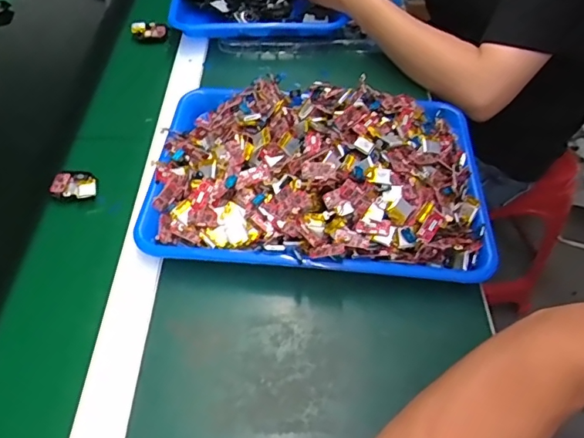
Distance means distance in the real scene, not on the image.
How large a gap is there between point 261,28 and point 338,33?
12.5cm

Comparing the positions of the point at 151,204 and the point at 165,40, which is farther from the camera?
the point at 165,40

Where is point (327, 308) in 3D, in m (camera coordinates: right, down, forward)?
(0.032, 0.080, 0.450)

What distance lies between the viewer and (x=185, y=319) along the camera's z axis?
430mm

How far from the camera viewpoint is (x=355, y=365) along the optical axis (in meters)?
0.408

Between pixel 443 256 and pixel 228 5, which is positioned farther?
pixel 228 5

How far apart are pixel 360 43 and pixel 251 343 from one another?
1.547 feet

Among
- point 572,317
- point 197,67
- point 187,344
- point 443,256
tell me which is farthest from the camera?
point 197,67

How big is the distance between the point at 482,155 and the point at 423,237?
0.430 meters

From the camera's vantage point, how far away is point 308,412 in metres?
0.385

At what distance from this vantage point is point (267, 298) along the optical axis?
1.477 ft

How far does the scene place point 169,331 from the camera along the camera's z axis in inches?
16.61

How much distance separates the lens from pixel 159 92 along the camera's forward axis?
2.120 feet

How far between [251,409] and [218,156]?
9.53 inches

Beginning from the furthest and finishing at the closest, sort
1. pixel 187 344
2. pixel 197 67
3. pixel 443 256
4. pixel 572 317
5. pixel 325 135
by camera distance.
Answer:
1. pixel 197 67
2. pixel 325 135
3. pixel 443 256
4. pixel 187 344
5. pixel 572 317

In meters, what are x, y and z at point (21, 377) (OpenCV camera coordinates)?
(-0.216, 0.127, 0.389)

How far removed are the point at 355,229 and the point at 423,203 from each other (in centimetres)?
6.6

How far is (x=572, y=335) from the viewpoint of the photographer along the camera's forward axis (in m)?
0.347

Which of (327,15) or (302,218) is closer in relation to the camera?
(302,218)

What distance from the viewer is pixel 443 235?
1.495 ft

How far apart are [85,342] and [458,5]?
0.752m

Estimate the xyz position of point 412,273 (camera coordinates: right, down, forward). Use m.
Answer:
(0.104, 0.047, 0.438)

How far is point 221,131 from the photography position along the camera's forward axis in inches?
20.10
